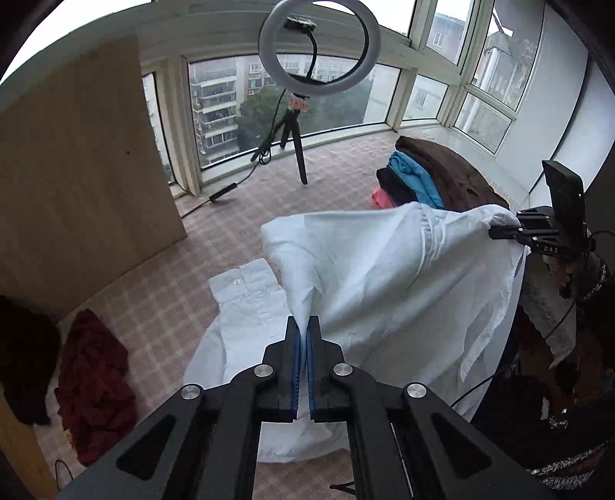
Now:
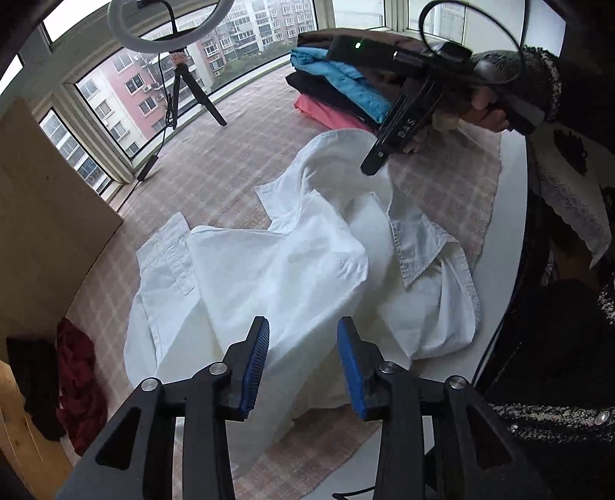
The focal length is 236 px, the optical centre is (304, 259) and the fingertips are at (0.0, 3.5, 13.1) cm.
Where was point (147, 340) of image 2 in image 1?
[219, 376]
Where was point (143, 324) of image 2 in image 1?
[220, 358]
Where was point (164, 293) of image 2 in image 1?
[248, 333]
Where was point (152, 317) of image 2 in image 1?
[231, 353]
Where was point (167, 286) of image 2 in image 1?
[251, 327]
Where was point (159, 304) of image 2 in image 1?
[241, 342]
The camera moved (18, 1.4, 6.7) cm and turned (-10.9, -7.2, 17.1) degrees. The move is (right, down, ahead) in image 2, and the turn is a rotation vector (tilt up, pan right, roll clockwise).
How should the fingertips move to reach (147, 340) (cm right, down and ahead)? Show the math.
In image 1: (219, 376)
Lens distortion: too large to triangulate
Estimated depth ≈ 24.8 cm
Right of the camera ≈ -20.8 cm
Down from the camera ≈ 10.8 cm
From the fingertips = (right, down, depth) - fingertips = (-20.8, 10.8, 24.8) - (0.0, 3.5, 13.1) = (-20.8, 7.3, 11.7) cm
Between the fingers? no
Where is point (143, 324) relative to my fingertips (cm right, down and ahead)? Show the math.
In image 1: (220, 358)
Lens distortion: too large to triangulate
Estimated depth ≈ 25.7 cm
Right of the camera ≈ -21.9 cm
Down from the camera ≈ 8.9 cm
From the fingertips = (right, down, depth) - fingertips = (-21.9, 8.9, 25.7) - (0.0, 3.5, 13.1) = (-21.9, 5.4, 12.6) cm
Between the fingers? no
